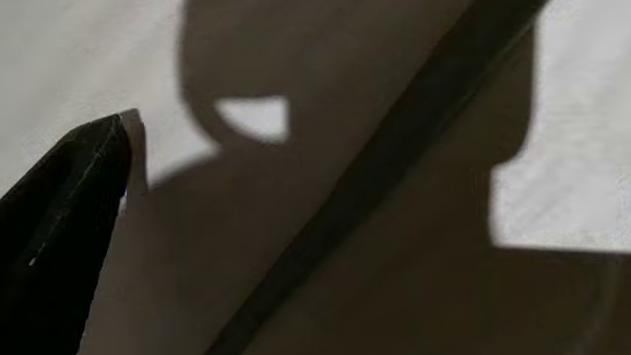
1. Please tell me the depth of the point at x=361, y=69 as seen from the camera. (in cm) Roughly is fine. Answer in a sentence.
The point at x=361, y=69 sits about 13 cm away.
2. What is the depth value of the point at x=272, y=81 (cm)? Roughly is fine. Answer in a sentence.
The camera is 13 cm from the point at x=272, y=81.
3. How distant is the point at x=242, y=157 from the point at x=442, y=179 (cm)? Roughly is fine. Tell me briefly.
Estimated: 4 cm.
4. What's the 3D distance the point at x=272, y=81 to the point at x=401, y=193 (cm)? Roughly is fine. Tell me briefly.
About 3 cm.
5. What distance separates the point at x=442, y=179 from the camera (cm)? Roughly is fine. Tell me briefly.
13 cm or so.
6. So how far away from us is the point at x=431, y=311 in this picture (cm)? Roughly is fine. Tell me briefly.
Depth: 14 cm.
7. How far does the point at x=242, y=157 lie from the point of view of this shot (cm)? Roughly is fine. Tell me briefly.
Roughly 13 cm from the viewpoint.
